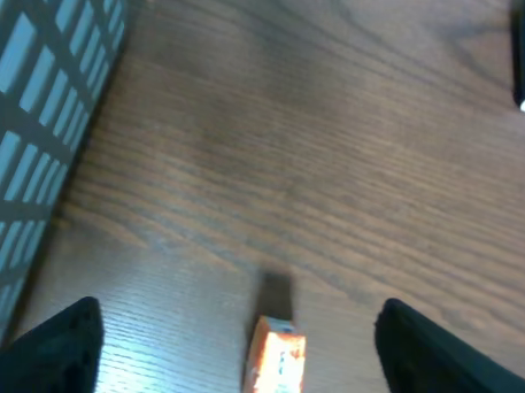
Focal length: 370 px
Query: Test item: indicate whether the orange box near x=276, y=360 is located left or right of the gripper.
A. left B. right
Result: B
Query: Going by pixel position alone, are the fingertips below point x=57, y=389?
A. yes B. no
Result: B
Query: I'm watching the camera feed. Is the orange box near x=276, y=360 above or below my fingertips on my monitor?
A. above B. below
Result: B
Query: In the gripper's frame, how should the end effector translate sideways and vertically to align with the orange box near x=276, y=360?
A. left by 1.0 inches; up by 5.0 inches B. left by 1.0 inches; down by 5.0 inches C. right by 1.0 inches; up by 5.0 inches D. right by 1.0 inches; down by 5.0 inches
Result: D
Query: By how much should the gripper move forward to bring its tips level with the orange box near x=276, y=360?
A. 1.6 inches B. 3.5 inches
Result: B
